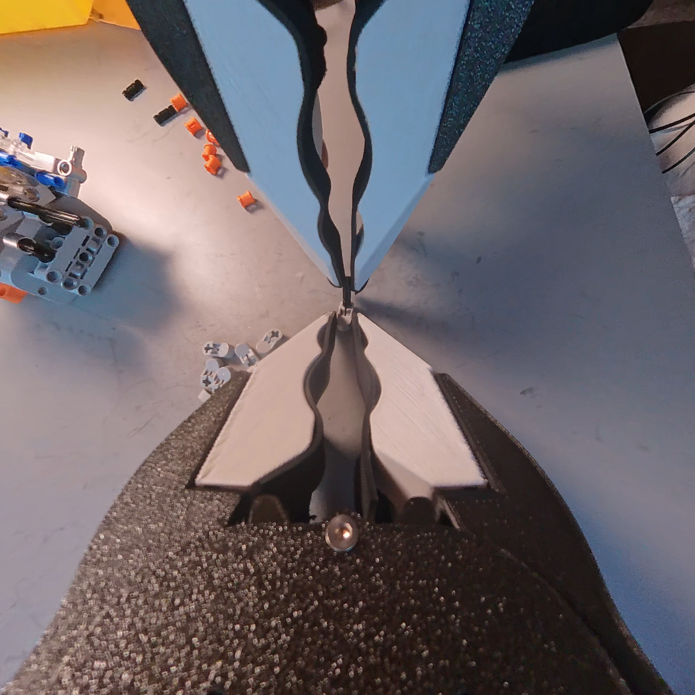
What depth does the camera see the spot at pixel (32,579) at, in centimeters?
13.8 centimeters
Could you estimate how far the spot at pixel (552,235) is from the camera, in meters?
0.158 meters
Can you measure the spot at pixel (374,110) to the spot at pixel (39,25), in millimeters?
334 millimeters
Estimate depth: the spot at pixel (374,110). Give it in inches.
3.1 inches
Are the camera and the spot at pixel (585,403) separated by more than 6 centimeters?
Yes
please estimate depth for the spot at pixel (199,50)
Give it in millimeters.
73 millimeters
